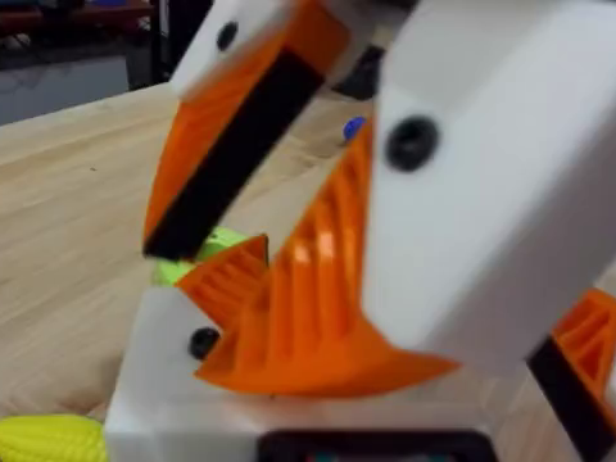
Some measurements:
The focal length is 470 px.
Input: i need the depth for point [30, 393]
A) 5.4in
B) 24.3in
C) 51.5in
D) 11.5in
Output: D
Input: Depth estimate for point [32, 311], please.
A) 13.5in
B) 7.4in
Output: A
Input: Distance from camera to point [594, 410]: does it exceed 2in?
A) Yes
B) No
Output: A
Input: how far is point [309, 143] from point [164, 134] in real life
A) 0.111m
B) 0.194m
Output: B
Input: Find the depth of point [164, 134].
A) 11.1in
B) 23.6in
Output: B
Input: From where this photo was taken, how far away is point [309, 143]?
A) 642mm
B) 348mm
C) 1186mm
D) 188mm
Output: A
